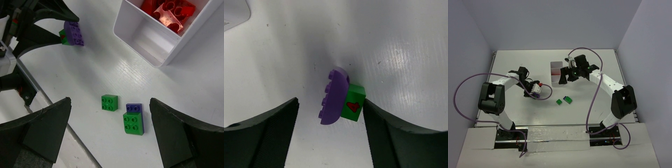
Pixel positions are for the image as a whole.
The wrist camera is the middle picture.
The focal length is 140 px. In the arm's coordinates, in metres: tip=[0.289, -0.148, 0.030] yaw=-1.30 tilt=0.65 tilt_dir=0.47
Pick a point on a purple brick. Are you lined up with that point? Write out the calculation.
Purple brick: pixel (334, 96)
Going straight down, the gripper lands at: (330, 101)
Gap right in the picture ≈ 0.005 m
Gap up in the picture ≈ 0.007 m
Picture right, in the arm's axes = (cos(yaw), sin(yaw)) = (cos(-1.30), sin(-1.30)) = (0.267, -0.964)
Picture up, in the arm's axes = (-sin(yaw), cos(yaw)) = (0.964, 0.267)
Move = gap right · picture right + gap up · picture up = 0.005 · (0.267, -0.964) + 0.007 · (0.964, 0.267) = (0.008, -0.003) m
Goal = tip + move = (0.289, -0.148) + (0.008, -0.003) = (0.297, -0.151) m
Distance to move = √(0.008² + (-0.003)²) = 0.009 m
Lined up (within 0.02 m)? 0.009 < 0.02, so yes
